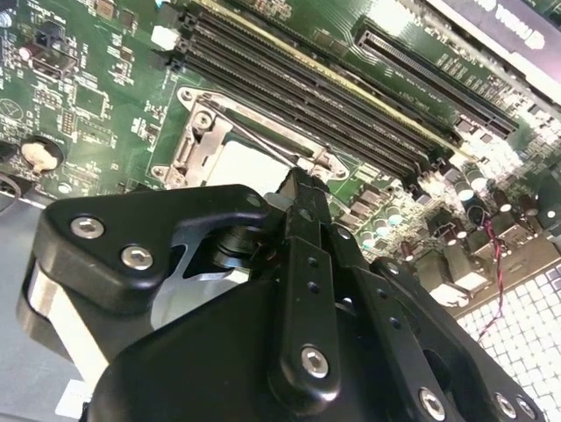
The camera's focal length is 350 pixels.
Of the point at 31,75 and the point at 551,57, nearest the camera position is the point at 551,57.
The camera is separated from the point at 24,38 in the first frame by 16.4 cm.
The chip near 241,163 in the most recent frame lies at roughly 19.2 cm from the camera.
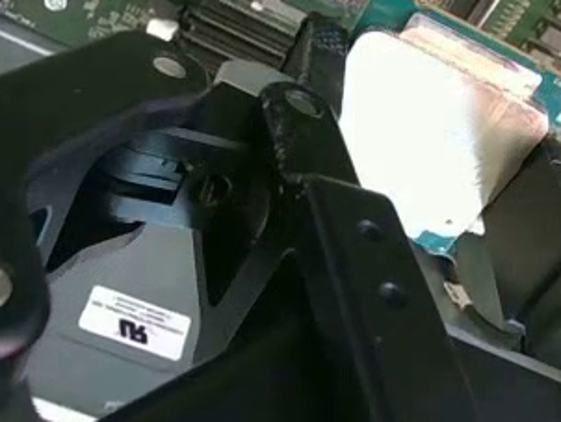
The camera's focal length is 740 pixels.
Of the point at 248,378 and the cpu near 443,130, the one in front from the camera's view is the point at 248,378.
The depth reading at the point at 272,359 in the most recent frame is 7.5 cm.
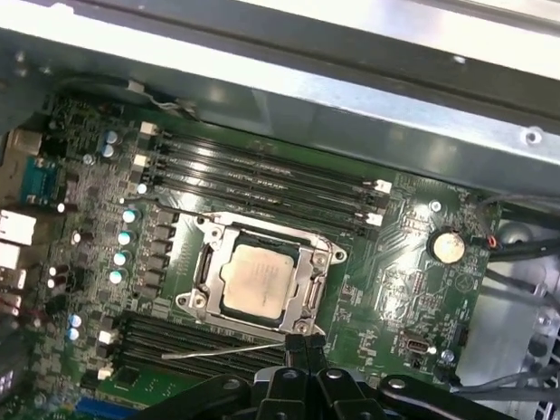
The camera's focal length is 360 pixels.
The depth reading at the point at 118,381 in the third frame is 22.2 cm.
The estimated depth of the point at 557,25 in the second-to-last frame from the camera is 25.5 cm.
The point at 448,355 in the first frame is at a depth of 9.1 cm.
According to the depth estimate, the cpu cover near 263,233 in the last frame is 23.3 cm from the camera.
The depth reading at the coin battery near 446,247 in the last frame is 22.8 cm.
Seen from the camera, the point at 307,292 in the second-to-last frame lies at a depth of 8.2 cm.
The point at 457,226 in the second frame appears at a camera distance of 15.7 cm.
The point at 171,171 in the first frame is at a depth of 20.5 cm.
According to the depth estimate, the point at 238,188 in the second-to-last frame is 11.0 cm from the camera.
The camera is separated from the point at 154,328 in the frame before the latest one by 22.5 cm.
